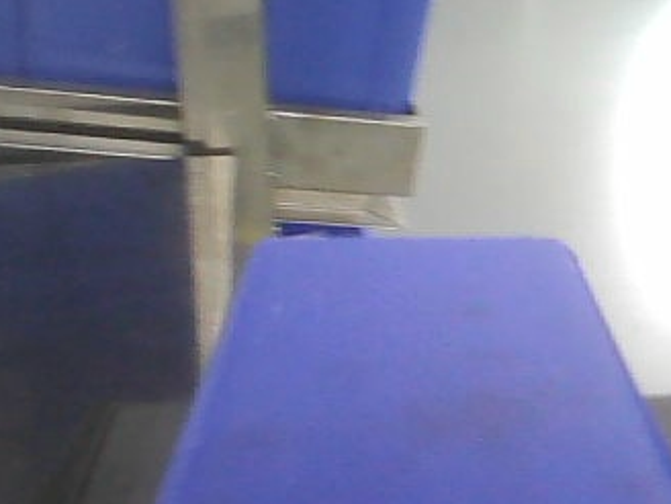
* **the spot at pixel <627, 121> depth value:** 2650 millimeters
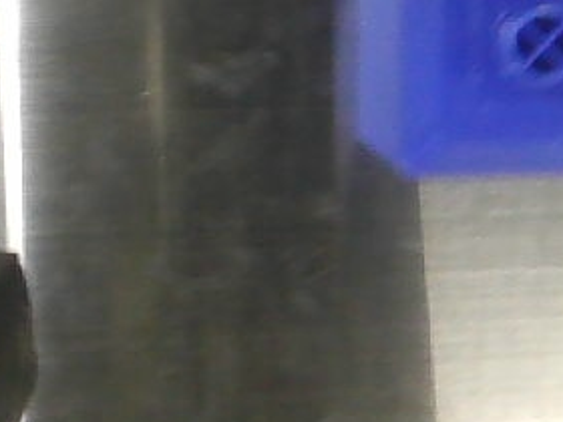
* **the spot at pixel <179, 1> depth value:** 225 millimeters
